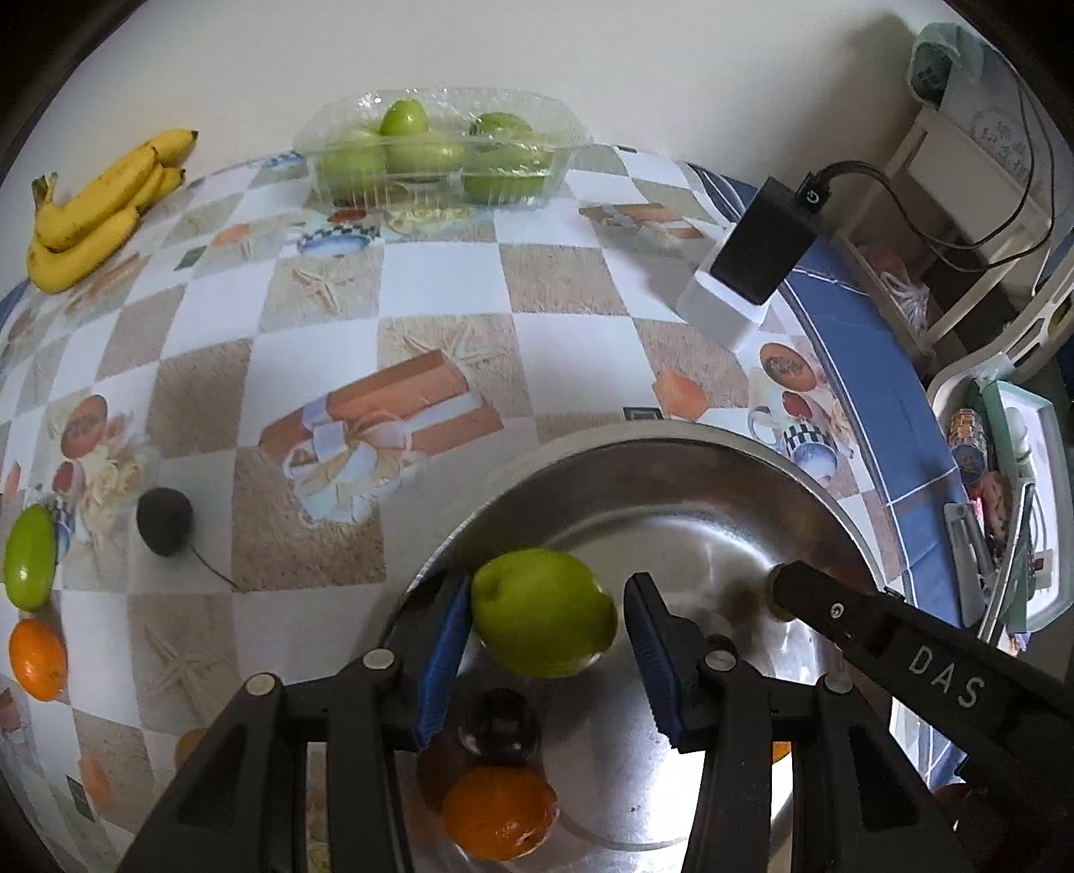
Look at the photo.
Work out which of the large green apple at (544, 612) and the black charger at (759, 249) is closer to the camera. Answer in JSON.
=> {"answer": "large green apple"}
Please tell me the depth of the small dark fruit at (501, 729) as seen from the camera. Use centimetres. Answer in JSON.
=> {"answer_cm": 11.2}
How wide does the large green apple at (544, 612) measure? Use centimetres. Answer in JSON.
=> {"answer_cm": 3.7}
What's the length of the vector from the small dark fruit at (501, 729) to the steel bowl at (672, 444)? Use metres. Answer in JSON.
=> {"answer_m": 0.118}
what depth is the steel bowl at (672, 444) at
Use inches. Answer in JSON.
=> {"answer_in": 6.0}
